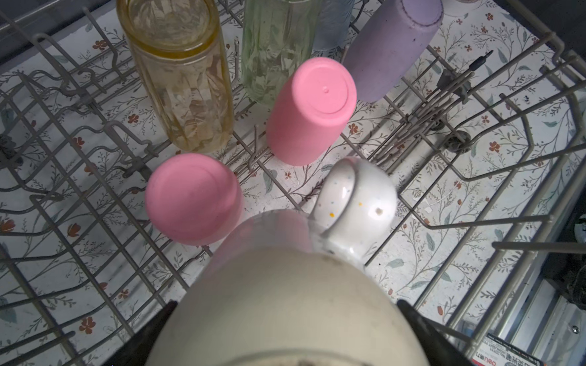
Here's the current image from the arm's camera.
Question: At what distance from the camera does the spot at pixel (515, 362) appear? Use m. Answer in JSON.
Answer: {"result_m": 0.278}

Question: In terms of distance from the camera, does the spot at pixel (167, 90) exceed the spot at pixel (133, 346)? Answer in JSON.
Answer: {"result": true}

Question: I'm trying to tell which is farther from the camera, the spot at pixel (200, 225) or the spot at pixel (36, 152). Answer in JSON.
Answer: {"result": "spot at pixel (36, 152)"}

Question: Please tell me the depth of the spot at pixel (292, 27) as seen from the camera. Use m. Answer in JSON.
Answer: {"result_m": 0.189}

Question: Could you estimate how far the spot at pixel (410, 172) is from the camera? Use m. Answer in JSON.
Answer: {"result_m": 0.343}

Question: Distance between the spot at pixel (133, 346) and the spot at pixel (410, 172) please
Use m. Answer in JSON.
Answer: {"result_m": 0.362}

